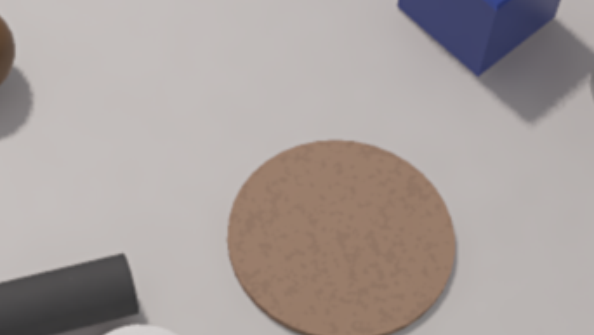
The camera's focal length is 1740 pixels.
Input: From where this photo was taken, how far away is the point at (292, 247)?
A: 377mm
B: 707mm
C: 201mm
D: 107mm
Output: B
Input: From where this photo was taken, how far away is the coaster at (341, 242)?
A: 326mm
B: 710mm
C: 1546mm
D: 3364mm
Output: B
Input: From where this photo was taken, how far away is the point at (230, 148)?
A: 156mm
B: 439mm
C: 735mm
D: 262mm
Output: C
Input: From where this photo was taken, how far away is the point at (73, 323)?
A: 1471mm
B: 670mm
C: 305mm
Output: B
Input: From where this photo was taken, how far away is the point at (285, 184)?
A: 4301mm
B: 2374mm
C: 723mm
D: 1310mm
Output: C
Input: From where this photo was taken, how far away is the point at (481, 66)?
A: 3076mm
B: 1525mm
C: 756mm
D: 6202mm
Output: C
